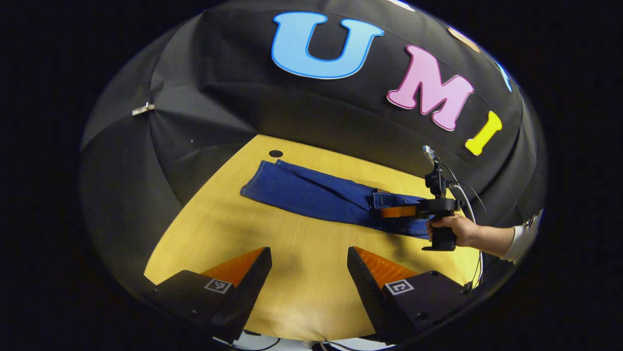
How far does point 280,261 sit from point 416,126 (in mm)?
634

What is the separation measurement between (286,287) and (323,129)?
0.574 meters

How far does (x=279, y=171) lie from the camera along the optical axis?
509 millimetres

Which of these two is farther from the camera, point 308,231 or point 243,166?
point 243,166

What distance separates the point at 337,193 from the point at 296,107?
35.8cm

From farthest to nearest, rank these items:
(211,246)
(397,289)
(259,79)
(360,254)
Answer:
(259,79)
(211,246)
(360,254)
(397,289)

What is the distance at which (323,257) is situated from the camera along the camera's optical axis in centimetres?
30.2

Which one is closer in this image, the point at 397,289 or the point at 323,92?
the point at 397,289

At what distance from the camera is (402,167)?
25.91 inches

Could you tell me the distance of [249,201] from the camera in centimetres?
39.0

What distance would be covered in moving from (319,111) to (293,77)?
0.167 m

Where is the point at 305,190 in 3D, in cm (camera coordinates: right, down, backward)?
(-1.9, 4.9, -46.4)

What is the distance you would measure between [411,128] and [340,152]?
12.76 inches

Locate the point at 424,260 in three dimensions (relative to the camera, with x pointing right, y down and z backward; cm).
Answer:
(33.2, 28.0, -31.1)

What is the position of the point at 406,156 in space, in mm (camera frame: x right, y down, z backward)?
(409, -97, -598)

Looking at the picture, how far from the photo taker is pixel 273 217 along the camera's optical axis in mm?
367

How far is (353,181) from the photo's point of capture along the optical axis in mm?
545

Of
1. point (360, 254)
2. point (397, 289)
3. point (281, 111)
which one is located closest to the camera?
point (397, 289)

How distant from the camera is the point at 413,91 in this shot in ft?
1.187

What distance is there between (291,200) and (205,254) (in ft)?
0.897

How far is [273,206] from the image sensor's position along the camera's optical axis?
1.291 feet

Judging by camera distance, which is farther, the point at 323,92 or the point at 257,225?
the point at 323,92

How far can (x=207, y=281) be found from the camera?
0.060 m
